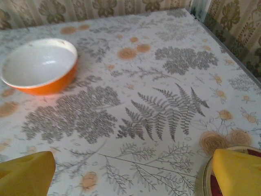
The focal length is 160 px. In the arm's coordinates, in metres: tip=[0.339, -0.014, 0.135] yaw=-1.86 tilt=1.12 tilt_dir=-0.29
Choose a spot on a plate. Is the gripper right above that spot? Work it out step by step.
Plate: pixel (205, 180)
Where the gripper would land: (135, 192)
Offset right in the picture ≈ 0.075 m
Offset up in the picture ≈ 0.005 m
Picture right, in the arm's axes = (cos(yaw), sin(yaw)) = (cos(-1.86), sin(-1.86)) = (-0.285, -0.958)
Picture up, in the arm's axes = (-sin(yaw), cos(yaw)) = (0.958, -0.285)
Move = offset right * picture right + offset up * picture up = 0.075 * (-0.285, -0.958) + 0.005 * (0.958, -0.285) = (-0.017, -0.073) m
Target = tip + move = (0.339, -0.014) + (-0.017, -0.073) = (0.322, -0.087) m
Length of the move = sqrt((-0.017)^2 + (-0.073)^2) = 0.075 m
Lined up (within 0.02 m)? 0.075 >= 0.02, so no
